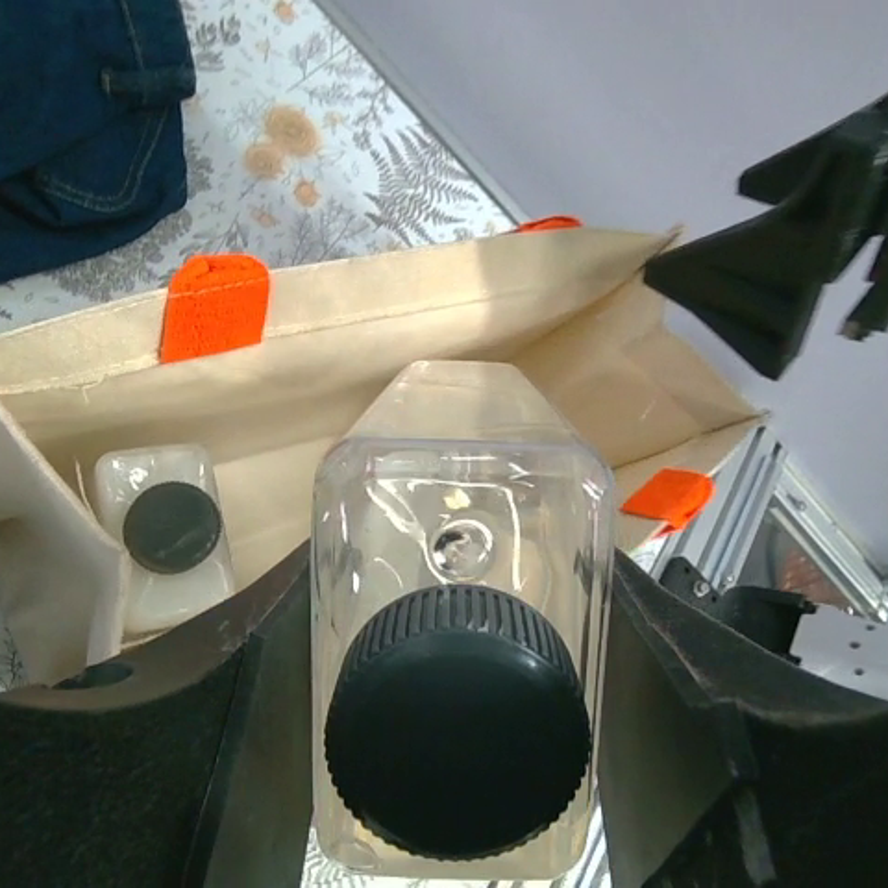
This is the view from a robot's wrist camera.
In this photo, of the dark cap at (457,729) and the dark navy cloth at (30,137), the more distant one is the dark navy cloth.
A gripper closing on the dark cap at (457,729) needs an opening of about three centimetres.
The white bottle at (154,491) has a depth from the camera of twenty-eight centimetres.
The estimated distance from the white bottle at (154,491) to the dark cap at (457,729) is twenty-three centimetres.
